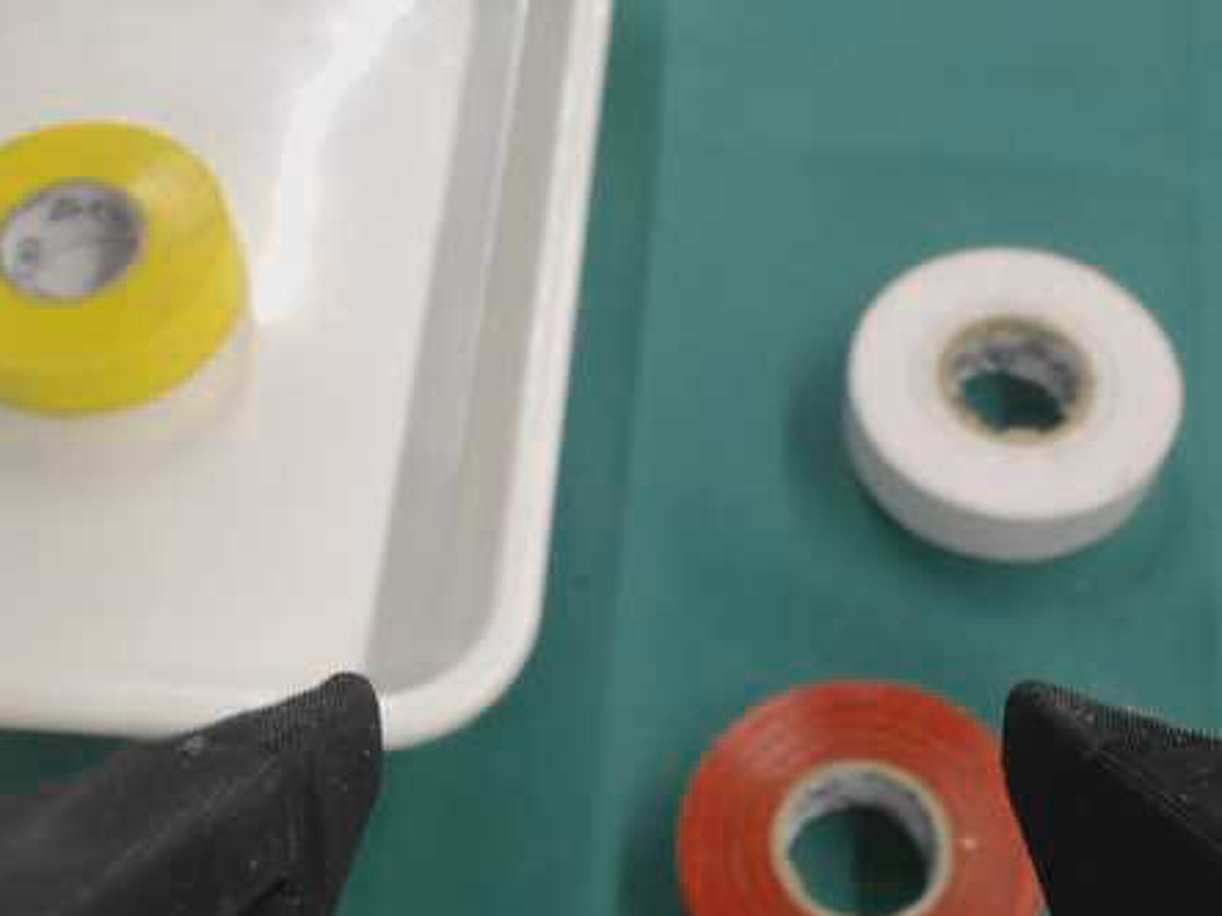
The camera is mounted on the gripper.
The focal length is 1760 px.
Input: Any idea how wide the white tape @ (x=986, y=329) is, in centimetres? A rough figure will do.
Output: Somewhere near 8 centimetres.
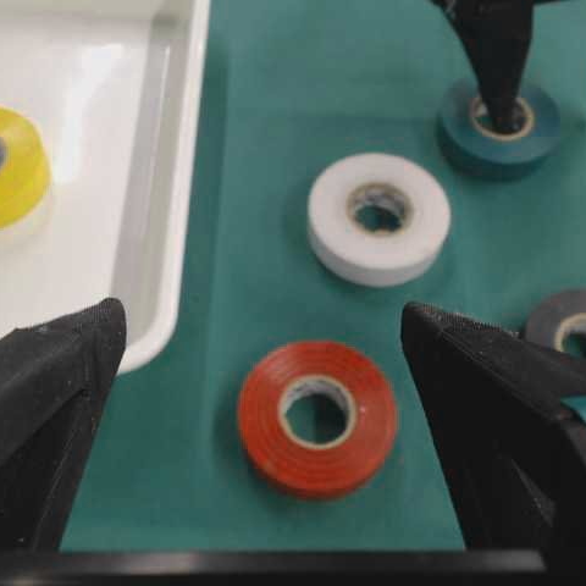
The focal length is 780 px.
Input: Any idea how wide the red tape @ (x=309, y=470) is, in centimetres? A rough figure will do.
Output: Somewhere near 7 centimetres.
